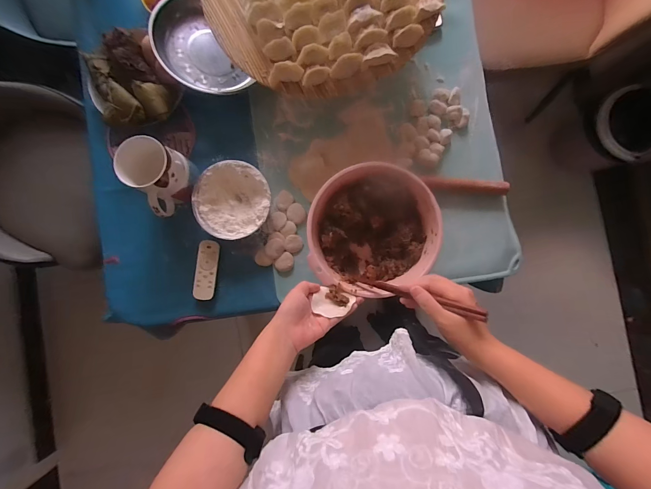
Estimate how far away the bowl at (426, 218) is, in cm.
54.5
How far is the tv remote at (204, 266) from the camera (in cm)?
57.9
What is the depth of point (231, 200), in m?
0.55
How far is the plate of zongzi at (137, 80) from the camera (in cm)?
57.3
